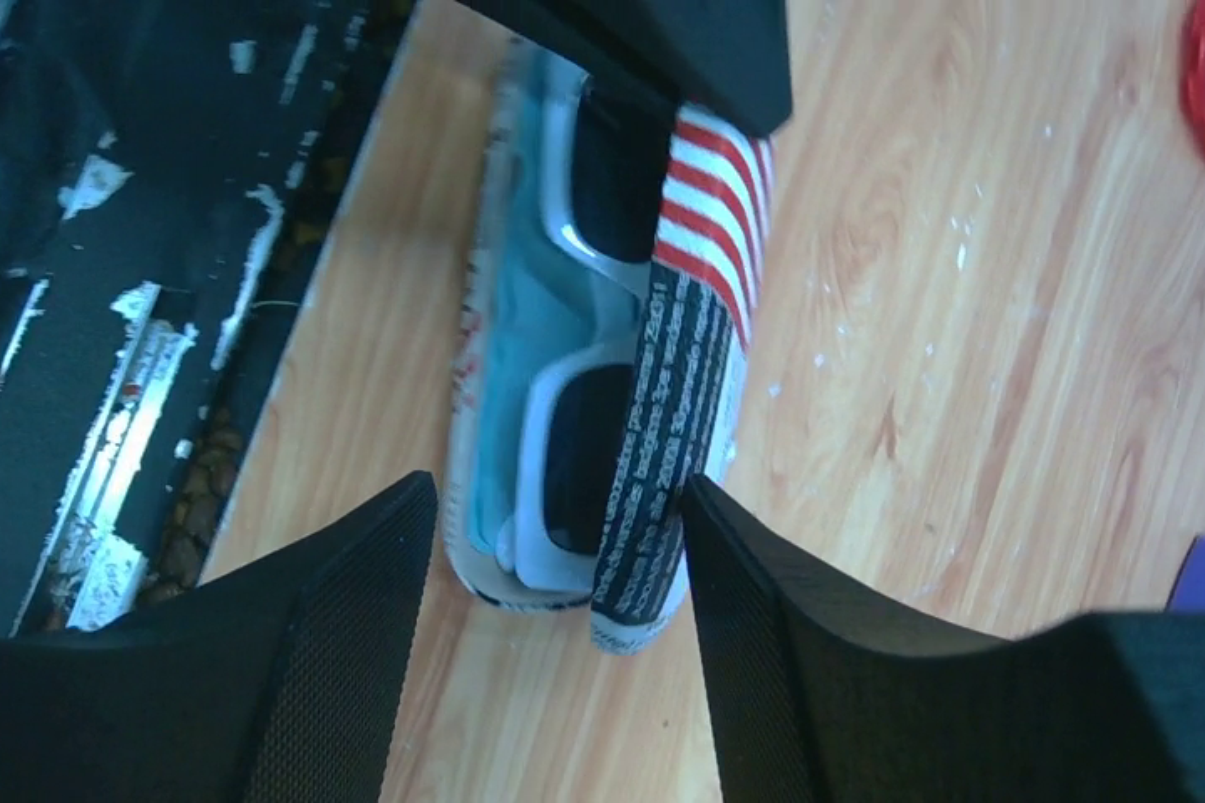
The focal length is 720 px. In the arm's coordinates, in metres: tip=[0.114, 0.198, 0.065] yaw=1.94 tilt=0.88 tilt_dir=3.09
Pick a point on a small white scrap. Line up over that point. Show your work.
Small white scrap: pixel (243, 49)
Spot straight below the gripper: (502, 466)
Offset right in the picture ≈ -0.055 m
Offset up in the picture ≈ 0.099 m
Picture right, in the arm's axes = (cos(yaw), sin(yaw)) = (cos(1.94), sin(1.94)) = (-0.361, 0.933)
Picture up, in the arm's axes = (-sin(yaw), cos(yaw)) = (-0.933, -0.361)
Move = offset right × picture right + offset up × picture up = -0.055 × (-0.361, 0.933) + 0.099 × (-0.933, -0.361) = (-0.073, -0.087) m
New position = tip + move = (0.114, 0.198) + (-0.073, -0.087) = (0.041, 0.111) m
Distance to move = √((-0.073)² + (-0.087)²) = 0.114 m
Lined up before the move (within 0.02 m)? 0.114 ≥ 0.02, so no
